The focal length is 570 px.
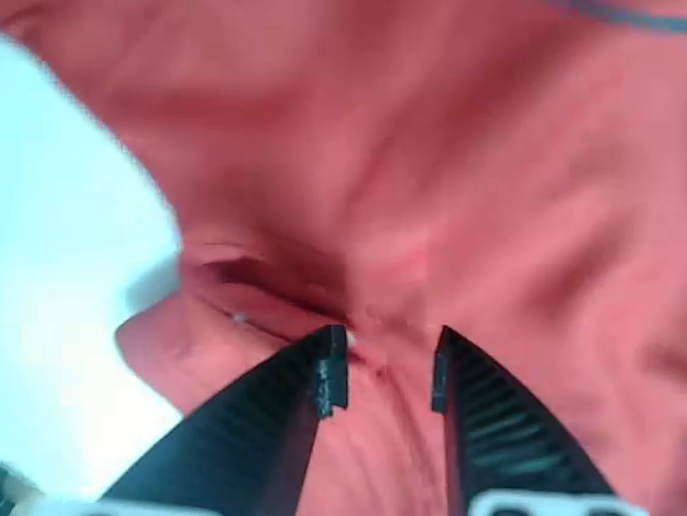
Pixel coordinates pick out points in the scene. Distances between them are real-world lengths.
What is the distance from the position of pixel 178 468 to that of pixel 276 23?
8.5 cm

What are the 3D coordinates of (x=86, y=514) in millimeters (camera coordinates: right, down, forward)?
(-33, 33, 76)

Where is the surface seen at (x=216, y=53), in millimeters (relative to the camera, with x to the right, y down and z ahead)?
(-26, -42, 121)

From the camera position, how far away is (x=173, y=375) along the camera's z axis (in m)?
0.152

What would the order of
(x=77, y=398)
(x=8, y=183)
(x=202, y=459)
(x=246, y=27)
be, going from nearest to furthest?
(x=202, y=459), (x=246, y=27), (x=8, y=183), (x=77, y=398)

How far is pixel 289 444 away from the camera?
9.9cm

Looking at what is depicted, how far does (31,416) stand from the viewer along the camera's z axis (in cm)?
18.7

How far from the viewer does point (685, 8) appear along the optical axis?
107 mm

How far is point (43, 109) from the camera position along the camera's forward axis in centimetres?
13.5

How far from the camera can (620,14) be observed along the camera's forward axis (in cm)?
11.1

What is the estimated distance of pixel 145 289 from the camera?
155 mm

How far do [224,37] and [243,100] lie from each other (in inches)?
0.50

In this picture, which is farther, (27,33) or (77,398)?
(77,398)

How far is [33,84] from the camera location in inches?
5.23

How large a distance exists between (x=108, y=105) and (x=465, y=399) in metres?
0.100

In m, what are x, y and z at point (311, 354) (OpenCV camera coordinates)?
(-0.007, 0.020, 0.121)

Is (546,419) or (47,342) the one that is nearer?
(546,419)

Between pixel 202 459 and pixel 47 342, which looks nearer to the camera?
pixel 202 459

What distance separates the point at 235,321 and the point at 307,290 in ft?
0.064

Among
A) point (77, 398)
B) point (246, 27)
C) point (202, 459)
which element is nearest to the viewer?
point (202, 459)

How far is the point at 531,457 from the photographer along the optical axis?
0.088 metres

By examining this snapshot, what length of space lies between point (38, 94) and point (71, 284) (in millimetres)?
51

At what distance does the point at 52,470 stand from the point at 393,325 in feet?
0.444
